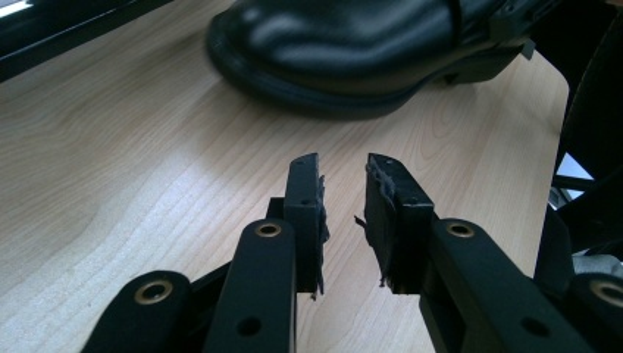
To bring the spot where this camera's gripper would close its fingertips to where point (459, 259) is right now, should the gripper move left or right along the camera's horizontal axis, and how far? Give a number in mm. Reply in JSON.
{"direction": "right", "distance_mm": 19}

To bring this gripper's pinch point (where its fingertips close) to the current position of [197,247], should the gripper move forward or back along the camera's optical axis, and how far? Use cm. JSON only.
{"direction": "forward", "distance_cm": 5.3}

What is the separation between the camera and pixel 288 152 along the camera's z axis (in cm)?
21.1

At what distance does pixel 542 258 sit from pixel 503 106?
162 mm

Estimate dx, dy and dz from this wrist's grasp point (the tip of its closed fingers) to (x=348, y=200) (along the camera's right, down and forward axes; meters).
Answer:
(0.015, 0.010, 0.101)

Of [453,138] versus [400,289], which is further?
[453,138]

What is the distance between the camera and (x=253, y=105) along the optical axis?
0.215 metres

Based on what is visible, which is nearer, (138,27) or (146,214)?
(146,214)

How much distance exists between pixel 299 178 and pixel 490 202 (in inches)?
9.30

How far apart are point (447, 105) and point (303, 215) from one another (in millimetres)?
270

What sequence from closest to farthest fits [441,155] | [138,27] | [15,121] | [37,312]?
[37,312] → [15,121] → [138,27] → [441,155]

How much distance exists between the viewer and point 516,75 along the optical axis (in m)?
0.380

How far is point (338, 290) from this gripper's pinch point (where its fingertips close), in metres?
0.094

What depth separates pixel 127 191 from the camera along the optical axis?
0.163m

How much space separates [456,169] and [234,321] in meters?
0.258

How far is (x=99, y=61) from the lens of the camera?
0.186m

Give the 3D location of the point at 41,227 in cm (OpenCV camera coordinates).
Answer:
(-12.2, 2.3, 14.3)

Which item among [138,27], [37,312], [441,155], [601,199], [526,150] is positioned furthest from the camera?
[601,199]

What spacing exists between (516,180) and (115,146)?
12.73 inches

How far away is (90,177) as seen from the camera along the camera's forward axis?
6.27 inches

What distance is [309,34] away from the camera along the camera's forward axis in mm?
173

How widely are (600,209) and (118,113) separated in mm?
530

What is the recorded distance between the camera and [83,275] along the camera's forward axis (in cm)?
14.2

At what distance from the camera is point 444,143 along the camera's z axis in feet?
0.905

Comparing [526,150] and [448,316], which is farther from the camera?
[526,150]

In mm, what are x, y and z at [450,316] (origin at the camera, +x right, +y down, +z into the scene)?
(30, 30, 68)

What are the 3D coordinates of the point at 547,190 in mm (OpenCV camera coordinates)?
(230, 14, 306)
